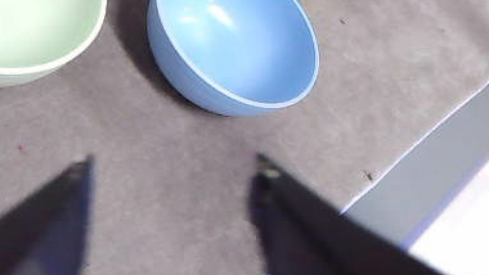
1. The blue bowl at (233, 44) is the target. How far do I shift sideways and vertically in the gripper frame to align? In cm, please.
Right: 4.9 centimeters and down: 8.2 centimeters.
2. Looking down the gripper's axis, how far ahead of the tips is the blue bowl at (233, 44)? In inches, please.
12.9 inches.
